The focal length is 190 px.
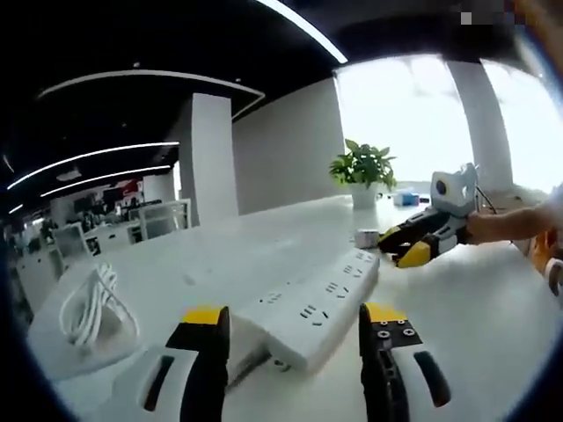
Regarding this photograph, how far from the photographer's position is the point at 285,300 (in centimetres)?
15.4

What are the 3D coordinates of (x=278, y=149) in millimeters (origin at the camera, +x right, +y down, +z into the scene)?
(-187, -1142, 2842)

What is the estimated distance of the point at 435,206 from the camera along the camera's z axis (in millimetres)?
226

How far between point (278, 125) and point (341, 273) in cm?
304.1

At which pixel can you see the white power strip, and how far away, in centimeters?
[321,304], 14.9 centimeters

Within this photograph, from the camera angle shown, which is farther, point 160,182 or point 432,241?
point 160,182

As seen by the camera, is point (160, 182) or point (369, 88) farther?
point (160, 182)

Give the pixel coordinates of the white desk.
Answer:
(475, 324)

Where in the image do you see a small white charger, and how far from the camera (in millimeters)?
(366, 237), 330 millimeters

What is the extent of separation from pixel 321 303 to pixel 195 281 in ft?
0.67

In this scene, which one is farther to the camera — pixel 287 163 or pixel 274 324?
pixel 287 163

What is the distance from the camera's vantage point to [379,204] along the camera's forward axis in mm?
894

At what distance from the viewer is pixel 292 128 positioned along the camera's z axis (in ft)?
8.54

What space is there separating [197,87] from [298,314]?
3.37m

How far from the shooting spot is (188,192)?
2.72 metres

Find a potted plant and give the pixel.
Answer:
(362,171)

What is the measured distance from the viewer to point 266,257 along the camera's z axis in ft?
1.12

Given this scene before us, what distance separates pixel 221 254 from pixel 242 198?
337.3 cm

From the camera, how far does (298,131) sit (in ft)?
8.37

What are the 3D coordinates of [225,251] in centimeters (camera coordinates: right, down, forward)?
(-14.1, 6.8, 38.7)

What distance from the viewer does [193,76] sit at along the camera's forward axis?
175.1 cm
